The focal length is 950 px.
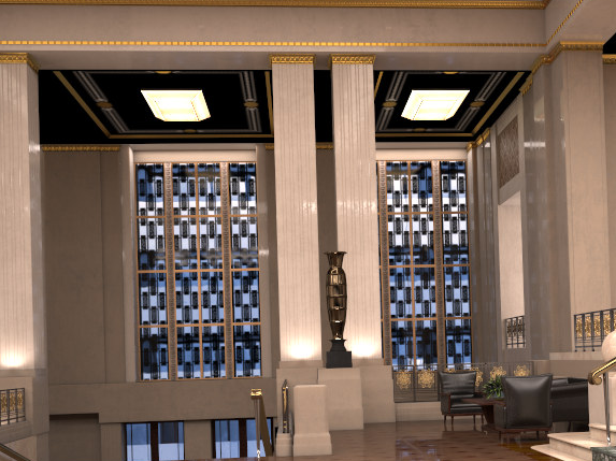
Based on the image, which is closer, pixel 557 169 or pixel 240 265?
pixel 557 169

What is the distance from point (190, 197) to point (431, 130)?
20.1 feet

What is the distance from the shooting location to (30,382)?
15.7m

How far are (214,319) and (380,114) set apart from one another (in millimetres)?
6499

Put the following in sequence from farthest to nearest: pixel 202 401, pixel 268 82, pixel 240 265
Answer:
pixel 240 265 > pixel 202 401 > pixel 268 82

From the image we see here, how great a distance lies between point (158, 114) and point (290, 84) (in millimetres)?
4937

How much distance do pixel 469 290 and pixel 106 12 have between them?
11380mm

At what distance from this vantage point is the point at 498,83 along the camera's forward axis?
62.7 feet

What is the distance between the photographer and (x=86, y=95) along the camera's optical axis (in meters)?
19.8

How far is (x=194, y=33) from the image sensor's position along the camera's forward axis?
16.7 meters

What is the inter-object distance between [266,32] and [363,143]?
2469 mm

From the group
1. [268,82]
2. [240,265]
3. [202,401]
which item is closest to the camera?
[268,82]

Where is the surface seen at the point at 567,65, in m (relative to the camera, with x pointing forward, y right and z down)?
(16.15, 4.39, -2.80)

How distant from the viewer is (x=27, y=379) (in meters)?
15.7

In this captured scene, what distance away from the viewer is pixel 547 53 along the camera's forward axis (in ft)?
55.1

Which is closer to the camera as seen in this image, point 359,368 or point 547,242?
point 359,368

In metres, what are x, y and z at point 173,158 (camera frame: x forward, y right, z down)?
(23.98, -3.26, -1.73)

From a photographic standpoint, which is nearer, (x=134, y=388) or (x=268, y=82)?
(x=268, y=82)

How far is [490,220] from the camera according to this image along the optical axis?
72.3 feet

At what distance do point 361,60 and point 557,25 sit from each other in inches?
132

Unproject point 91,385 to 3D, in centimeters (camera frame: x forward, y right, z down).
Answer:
(2227, -501, 361)

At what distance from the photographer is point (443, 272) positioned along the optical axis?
23750 millimetres

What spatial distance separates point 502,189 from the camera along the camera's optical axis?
2107cm
